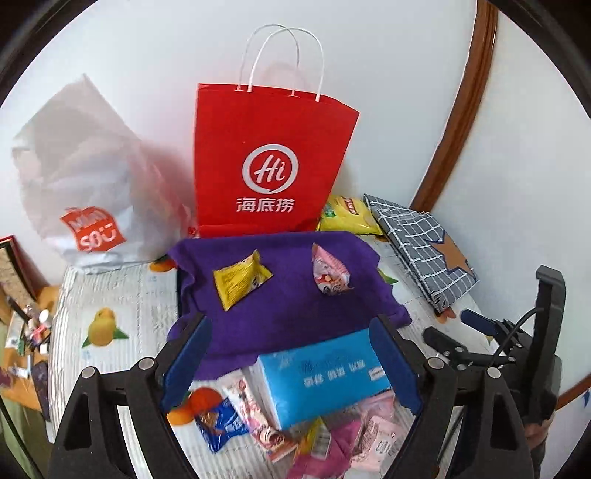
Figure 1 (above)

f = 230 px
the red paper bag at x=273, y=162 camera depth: 30.9 cm.
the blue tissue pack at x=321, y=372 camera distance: 22.1 cm.
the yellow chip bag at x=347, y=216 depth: 48.2 cm.
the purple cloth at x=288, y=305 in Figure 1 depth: 33.9 cm.
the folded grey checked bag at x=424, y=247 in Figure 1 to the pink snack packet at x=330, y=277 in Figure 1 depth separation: 16.5 cm.
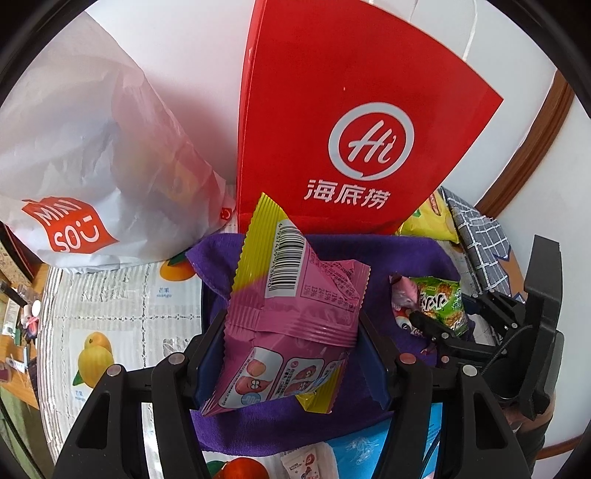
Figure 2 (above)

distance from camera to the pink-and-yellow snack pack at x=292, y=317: 8.4 cm.
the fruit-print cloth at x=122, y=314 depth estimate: 18.9 cm.
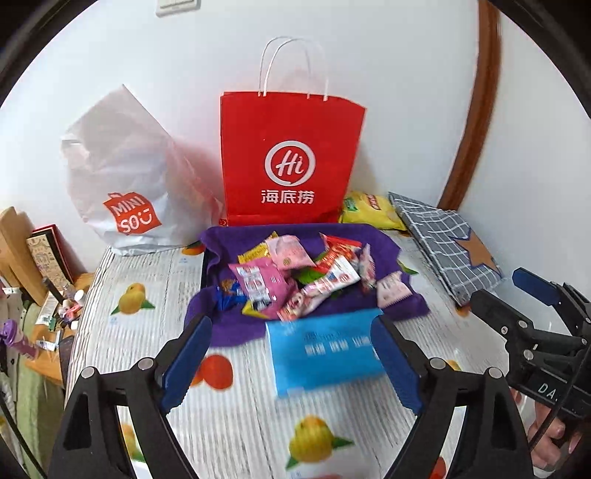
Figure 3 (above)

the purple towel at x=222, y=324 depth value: 26.6 cm.
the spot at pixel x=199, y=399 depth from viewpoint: 22.1 cm.
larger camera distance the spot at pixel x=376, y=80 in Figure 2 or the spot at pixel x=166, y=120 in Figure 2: The spot at pixel x=166, y=120 in Figure 2.
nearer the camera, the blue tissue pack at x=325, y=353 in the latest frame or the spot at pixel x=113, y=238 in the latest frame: The blue tissue pack at x=325, y=353 in the latest frame.
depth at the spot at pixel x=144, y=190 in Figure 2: 13.8 cm.
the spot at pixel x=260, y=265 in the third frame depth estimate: 30.7 cm.
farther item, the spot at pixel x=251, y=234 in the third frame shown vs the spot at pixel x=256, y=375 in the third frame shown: The spot at pixel x=251, y=234 in the third frame shown.
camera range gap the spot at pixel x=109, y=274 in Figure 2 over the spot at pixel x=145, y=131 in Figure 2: 8.5 cm.
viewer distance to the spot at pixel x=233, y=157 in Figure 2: 28.3 cm.
